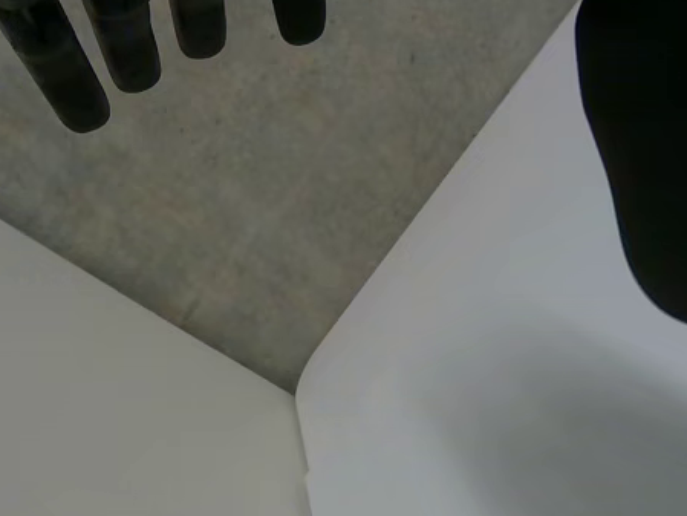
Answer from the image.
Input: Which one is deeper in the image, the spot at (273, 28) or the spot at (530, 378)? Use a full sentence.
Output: Depth comparison of the spot at (530, 378) and the spot at (273, 28): the farther is the spot at (273, 28).
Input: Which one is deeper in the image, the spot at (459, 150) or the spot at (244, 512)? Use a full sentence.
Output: Depth comparison of the spot at (244, 512) and the spot at (459, 150): the farther is the spot at (459, 150).
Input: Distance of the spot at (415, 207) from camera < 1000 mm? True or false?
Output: True
